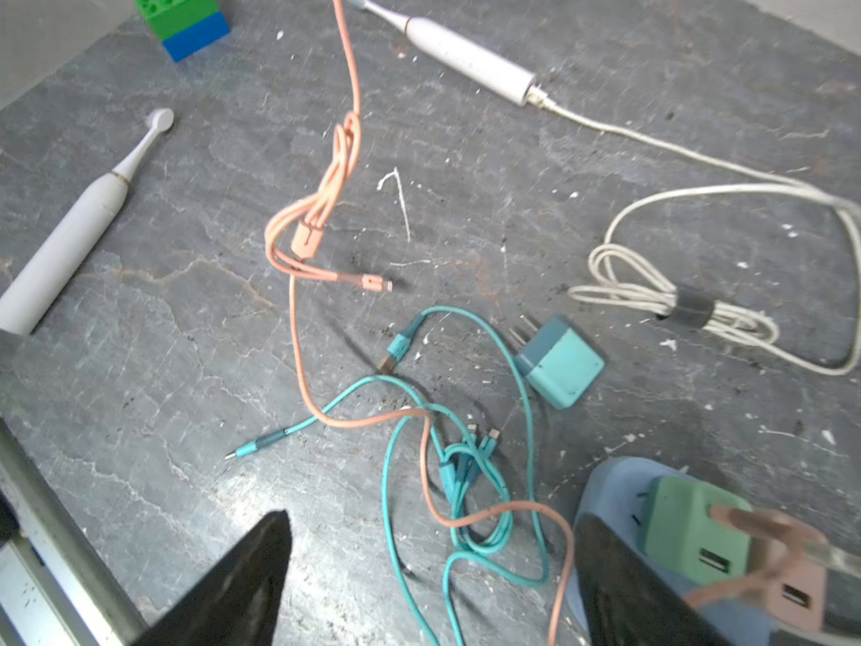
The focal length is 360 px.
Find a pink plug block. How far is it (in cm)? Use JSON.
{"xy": [778, 581], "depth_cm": 15.5}
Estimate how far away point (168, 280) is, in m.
0.289
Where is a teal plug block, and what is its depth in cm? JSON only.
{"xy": [559, 363], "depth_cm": 23.5}
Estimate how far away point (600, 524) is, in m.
0.090
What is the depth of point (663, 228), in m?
0.293
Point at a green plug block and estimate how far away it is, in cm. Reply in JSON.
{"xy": [683, 531], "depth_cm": 16.4}
